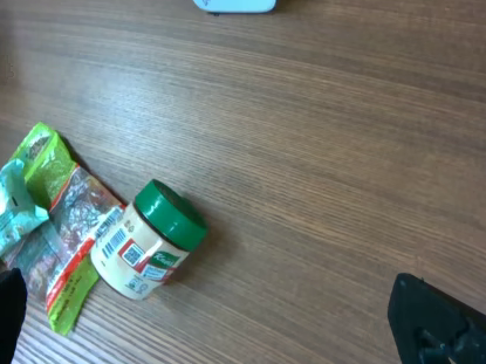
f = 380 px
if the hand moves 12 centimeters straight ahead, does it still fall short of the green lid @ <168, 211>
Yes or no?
yes

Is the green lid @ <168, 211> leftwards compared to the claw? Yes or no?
yes

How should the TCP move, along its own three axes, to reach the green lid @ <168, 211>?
left: 3.2 centimeters, down: 9.4 centimeters, forward: 17.9 centimeters

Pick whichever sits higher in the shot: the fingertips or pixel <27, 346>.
the fingertips

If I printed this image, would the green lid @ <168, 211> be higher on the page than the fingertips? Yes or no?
yes

